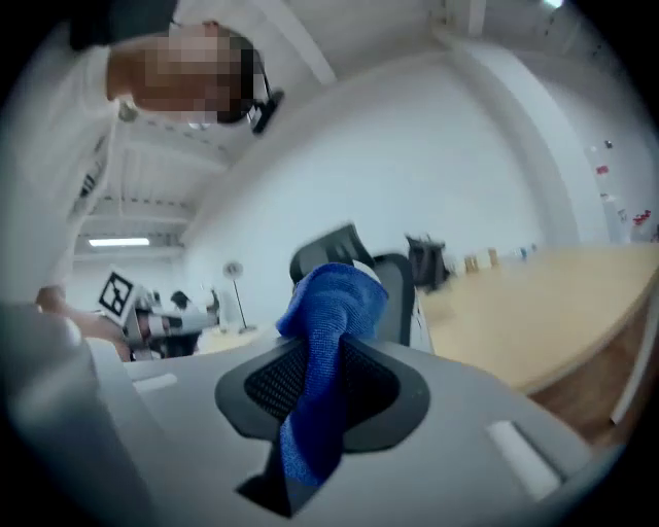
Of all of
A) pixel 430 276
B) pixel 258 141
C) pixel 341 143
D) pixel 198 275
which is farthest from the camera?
pixel 198 275

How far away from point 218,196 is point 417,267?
2391mm

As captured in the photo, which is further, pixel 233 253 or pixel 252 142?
pixel 233 253

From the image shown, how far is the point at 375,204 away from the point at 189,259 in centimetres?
314.8

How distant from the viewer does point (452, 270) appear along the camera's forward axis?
81.8 centimetres

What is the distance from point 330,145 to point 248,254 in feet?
4.48

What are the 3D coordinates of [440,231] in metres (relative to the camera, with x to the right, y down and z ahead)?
(0.709, -0.191, 0.873)

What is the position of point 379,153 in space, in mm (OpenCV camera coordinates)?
(357, -774, 970)

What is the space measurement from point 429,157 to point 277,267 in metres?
1.55

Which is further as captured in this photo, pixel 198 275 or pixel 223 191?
pixel 198 275

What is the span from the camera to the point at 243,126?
126.7cm

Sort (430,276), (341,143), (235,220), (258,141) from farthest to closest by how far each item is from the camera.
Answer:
(235,220) > (258,141) > (341,143) > (430,276)

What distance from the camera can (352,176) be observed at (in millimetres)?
1077

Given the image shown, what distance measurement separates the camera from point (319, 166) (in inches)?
46.19

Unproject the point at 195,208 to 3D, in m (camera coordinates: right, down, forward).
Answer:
(-2.263, -0.878, 2.058)

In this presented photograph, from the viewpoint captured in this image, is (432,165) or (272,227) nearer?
(432,165)

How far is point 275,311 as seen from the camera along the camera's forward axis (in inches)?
61.10

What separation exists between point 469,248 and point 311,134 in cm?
152.9

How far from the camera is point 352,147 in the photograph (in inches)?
40.99

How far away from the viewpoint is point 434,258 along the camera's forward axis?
0.77 meters

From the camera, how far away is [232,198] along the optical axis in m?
1.65

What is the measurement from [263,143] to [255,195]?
0.55 metres

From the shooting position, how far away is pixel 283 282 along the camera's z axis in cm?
146.2
